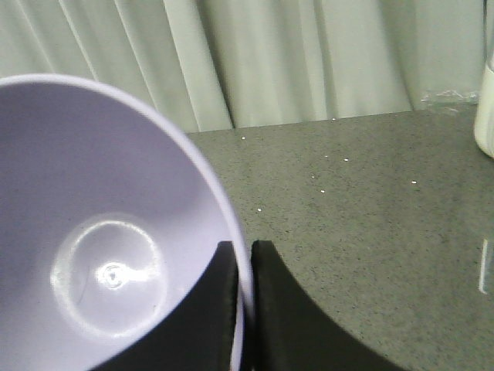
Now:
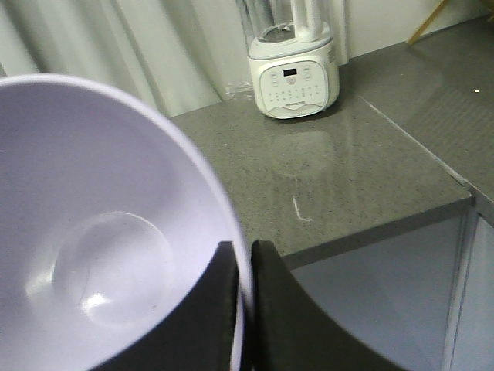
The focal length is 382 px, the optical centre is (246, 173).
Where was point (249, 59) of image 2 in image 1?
[488, 71]
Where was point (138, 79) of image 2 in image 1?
[312, 69]
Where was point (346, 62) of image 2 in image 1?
out of view
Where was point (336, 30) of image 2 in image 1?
out of view
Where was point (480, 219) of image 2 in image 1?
out of view
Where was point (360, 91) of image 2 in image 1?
out of view
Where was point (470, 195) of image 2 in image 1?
out of view
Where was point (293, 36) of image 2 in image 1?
out of view
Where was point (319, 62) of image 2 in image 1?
out of view
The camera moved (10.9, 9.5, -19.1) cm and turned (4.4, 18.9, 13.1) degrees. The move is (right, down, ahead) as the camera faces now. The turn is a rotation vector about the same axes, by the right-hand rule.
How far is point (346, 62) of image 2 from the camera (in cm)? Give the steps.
Same point in image 1: out of view, so can't triangulate
Estimated depth: about 110.2 cm
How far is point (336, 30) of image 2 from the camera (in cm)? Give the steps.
Same point in image 1: out of view, so can't triangulate
Estimated depth: about 104.3 cm
